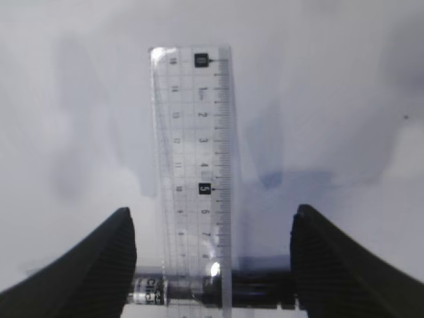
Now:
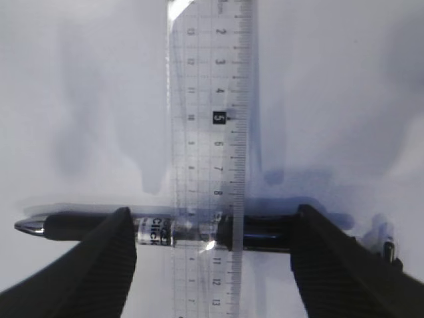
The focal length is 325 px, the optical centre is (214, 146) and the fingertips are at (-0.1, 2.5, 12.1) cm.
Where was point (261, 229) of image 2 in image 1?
[249, 286]
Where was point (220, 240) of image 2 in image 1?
[211, 299]
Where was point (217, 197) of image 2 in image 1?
[206, 260]
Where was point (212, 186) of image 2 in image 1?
[200, 250]
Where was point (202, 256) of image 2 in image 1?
[194, 314]
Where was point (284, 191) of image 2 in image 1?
[269, 250]
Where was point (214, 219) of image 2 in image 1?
[204, 280]
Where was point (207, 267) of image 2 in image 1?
out of view
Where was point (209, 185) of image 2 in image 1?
[198, 249]
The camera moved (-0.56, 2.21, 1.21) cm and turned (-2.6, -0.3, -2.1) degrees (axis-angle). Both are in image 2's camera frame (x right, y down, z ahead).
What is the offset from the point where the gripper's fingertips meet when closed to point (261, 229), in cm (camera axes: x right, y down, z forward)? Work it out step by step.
Match in image 1: (249, 286)
Lens distortion: small
Without the rotation = (249, 286) rotated by (2.6, 0.3, 2.1) degrees = (245, 270)
Parallax in y = 270 − 229 = 41 px
Pixels from centre = 270 − 146 = 124 px
Depth = (focal length × move down − pixels from centre × move ahead) / parallax = (325 × 2.21 − 124 × 1.21) / 41 = (718.25 − 150.04) / 41 = 568.21 / 41 = 13.9 cm
Right of the camera = (x − centre x) × depth / focal length = (261 − 214) × 13.9 / 325 = 2.0 cm
Down from the camera = (y − centre y) × depth / focal length = (229 − 146) × 13.9 / 325 = 3.5 cm
Offset = (right, down, depth) − fingertips = (2.0, 3.5, 13.9) − (-0.1, 2.5, 12.1) = (2.1, 1.0, 1.8) cm
Between the fingers? maybe
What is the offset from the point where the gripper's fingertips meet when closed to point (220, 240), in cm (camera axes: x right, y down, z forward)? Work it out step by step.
Match in image 1: (211, 299)
Lens distortion: small
Without the rotation = (211, 299) rotated by (2.6, 0.3, 2.1) degrees = (208, 281)
Parallax in y = 281 − 240 = 41 px
Pixels from centre = 281 − 146 = 135 px
Depth = (focal length × move down − pixels from centre × move ahead) / parallax = (325 × 2.21 − 135 × 1.21) / 41 = (718.25 − 163.35) / 41 = 554.9 / 41 = 13.5 cm
Right of the camera = (x − centre x) × depth / focal length = (220 − 214) × 13.5 / 325 = 0.2 cm
Down from the camera = (y − centre y) × depth / focal length = (240 − 146) × 13.5 / 325 = 3.9 cm
Offset = (right, down, depth) − fingertips = (0.2, 3.9, 13.5) − (-0.1, 2.5, 12.1) = (0.3, 1.4, 1.4) cm
Between the fingers? maybe
